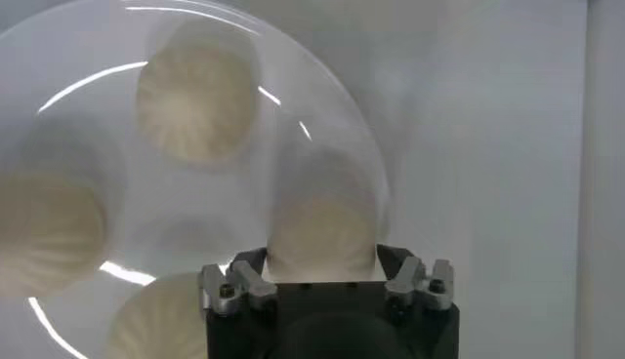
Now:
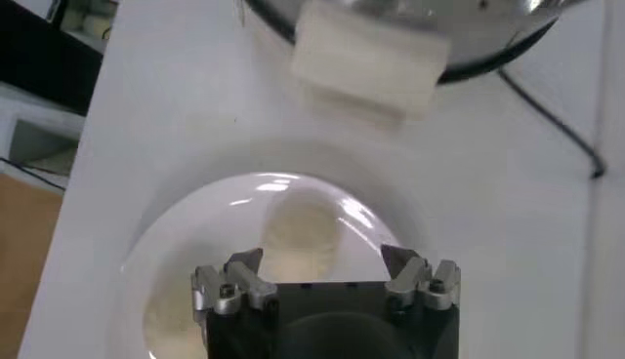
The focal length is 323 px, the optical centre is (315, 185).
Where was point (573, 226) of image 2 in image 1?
[570, 55]
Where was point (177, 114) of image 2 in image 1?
out of view
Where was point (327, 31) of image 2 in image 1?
out of view
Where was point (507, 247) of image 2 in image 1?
[490, 89]
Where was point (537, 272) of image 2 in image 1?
[529, 118]
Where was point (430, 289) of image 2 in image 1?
on the gripper
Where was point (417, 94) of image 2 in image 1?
out of view
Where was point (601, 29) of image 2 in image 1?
out of view
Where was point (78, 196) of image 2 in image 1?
out of view
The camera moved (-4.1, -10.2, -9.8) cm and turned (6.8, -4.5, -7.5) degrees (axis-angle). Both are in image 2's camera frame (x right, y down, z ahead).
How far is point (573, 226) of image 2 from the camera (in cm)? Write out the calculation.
Match in image 1: (570, 55)
Lens distortion: small
With the camera's turn undone = (570, 55) rotated by (-6.8, 4.5, 7.5) degrees = (617, 127)
Disparity in y = 127 - 226 = -99 px
Pixels from centre = 127 - 185 = -58 px
Depth = (focal length * move down - pixels from centre * move ahead) / disparity = (323 * (-10.2) - (-58) * (-9.8)) / (-99) = (-3294.6 - 568.4) / (-99) = -3863 / (-99) = 39.0 cm
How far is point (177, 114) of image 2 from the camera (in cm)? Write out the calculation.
Match in image 1: out of view, so can't triangulate
Depth by eye: about 36.2 cm
